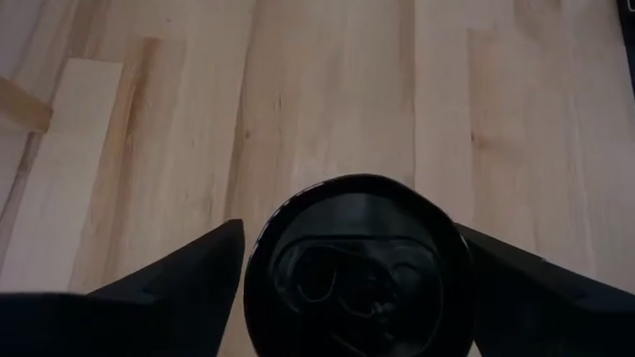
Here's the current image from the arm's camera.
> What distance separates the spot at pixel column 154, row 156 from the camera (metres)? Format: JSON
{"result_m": 0.235}
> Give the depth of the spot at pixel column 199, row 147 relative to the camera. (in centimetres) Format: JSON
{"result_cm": 23.9}
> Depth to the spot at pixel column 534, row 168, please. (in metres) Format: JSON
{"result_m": 0.258}
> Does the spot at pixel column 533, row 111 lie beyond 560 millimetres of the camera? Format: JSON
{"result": false}
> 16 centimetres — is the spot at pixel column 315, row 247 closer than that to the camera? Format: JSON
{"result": true}
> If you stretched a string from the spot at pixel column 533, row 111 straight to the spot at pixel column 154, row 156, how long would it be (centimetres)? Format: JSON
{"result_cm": 30.4}
